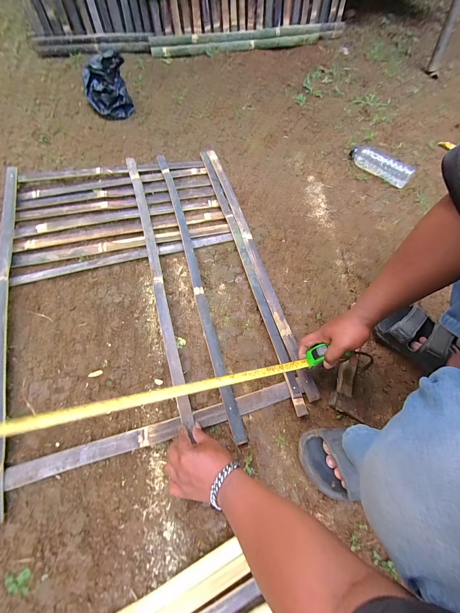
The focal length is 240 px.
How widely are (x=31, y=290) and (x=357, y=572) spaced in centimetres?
77.6

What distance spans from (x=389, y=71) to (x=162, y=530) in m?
2.009

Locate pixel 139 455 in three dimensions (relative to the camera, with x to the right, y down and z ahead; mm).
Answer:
(-177, 292, 467)

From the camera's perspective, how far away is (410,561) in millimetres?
159

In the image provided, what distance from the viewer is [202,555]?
401 mm

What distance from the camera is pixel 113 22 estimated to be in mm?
1137

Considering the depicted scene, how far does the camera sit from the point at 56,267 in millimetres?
621

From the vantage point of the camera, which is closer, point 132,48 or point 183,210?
point 183,210

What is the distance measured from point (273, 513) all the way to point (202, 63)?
175.3cm

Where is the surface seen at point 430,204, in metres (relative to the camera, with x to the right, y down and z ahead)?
(0.702, -0.356, 0.832)

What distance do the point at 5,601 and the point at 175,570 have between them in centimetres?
25.8

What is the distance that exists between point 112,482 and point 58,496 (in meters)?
0.091

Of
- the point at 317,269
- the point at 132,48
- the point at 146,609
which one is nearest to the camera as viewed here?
the point at 146,609

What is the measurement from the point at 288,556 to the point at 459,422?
0.211 m

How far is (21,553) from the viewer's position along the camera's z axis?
0.392 m

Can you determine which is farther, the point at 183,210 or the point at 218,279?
the point at 183,210

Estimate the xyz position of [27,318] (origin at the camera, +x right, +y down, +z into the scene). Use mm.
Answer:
(-482, 29, 569)

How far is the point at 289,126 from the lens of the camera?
0.975m

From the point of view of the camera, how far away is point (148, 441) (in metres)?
0.466

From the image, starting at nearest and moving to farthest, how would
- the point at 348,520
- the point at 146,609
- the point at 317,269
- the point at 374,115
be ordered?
1. the point at 146,609
2. the point at 348,520
3. the point at 317,269
4. the point at 374,115

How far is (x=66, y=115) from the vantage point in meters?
0.928

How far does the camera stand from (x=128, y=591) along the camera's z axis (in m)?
0.380

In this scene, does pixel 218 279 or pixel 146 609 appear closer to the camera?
pixel 146 609
